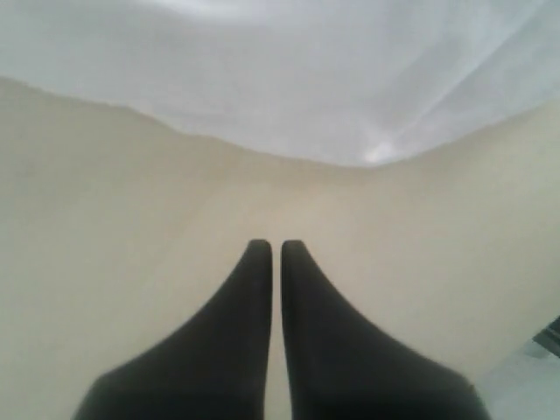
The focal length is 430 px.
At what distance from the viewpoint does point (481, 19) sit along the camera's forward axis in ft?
0.455

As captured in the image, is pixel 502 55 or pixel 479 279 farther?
pixel 479 279

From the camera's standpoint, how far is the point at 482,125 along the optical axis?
6.49 inches

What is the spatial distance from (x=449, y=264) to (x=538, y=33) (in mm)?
104

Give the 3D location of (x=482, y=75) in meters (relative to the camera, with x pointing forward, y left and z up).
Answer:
(0.151, -0.071, 0.040)

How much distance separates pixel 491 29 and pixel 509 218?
92 mm

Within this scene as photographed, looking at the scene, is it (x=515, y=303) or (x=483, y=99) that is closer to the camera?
(x=483, y=99)

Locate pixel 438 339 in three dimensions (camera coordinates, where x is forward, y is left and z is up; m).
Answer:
(0.235, -0.087, -0.081)

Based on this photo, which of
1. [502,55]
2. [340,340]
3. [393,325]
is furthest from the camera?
[393,325]

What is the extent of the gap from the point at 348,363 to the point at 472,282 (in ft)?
0.578

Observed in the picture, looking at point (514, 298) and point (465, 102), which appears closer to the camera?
point (465, 102)

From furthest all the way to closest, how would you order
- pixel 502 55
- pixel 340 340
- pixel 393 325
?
pixel 393 325, pixel 502 55, pixel 340 340

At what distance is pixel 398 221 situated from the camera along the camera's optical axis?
0.177 metres

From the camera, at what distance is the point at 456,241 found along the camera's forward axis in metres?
0.194

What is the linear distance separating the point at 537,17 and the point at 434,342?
166 mm

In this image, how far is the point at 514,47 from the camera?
0.149 metres

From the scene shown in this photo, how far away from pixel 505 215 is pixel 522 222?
1.3 centimetres

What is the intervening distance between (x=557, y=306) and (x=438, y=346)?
8.3cm

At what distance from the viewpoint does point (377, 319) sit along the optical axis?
206mm

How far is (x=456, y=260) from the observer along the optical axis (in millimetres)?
202

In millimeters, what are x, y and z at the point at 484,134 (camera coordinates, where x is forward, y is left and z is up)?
(167, -79, 22)

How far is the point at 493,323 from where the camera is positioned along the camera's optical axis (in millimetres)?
246

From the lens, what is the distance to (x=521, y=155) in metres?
0.178
